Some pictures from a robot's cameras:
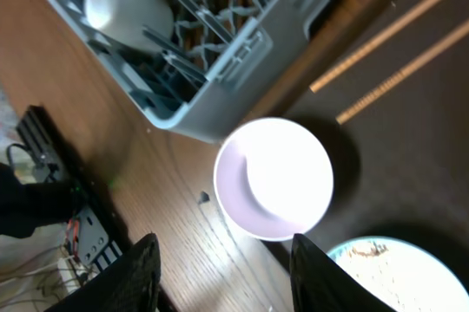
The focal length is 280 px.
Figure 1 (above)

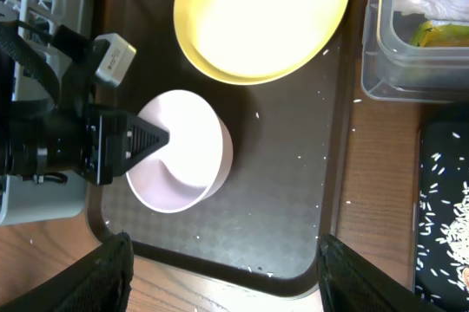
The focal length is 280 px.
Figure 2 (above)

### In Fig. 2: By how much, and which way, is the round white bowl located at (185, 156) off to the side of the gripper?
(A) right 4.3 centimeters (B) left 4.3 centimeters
B

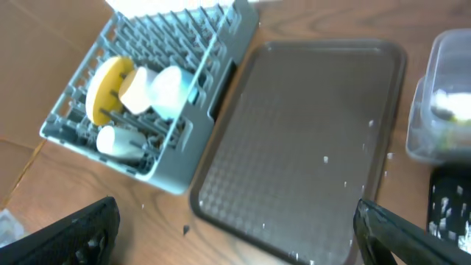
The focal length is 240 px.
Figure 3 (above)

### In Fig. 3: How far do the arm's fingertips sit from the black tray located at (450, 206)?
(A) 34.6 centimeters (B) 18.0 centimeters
A

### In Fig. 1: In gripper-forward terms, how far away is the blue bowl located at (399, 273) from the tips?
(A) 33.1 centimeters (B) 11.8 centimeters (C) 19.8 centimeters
B

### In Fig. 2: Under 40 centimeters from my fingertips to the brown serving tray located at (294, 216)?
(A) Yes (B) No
A

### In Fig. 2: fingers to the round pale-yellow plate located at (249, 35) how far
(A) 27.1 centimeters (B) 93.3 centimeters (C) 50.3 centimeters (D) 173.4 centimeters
A

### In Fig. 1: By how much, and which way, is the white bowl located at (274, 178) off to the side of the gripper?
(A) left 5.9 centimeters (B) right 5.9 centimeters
B

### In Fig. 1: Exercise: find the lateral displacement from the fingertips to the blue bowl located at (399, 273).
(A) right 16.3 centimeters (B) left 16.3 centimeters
A

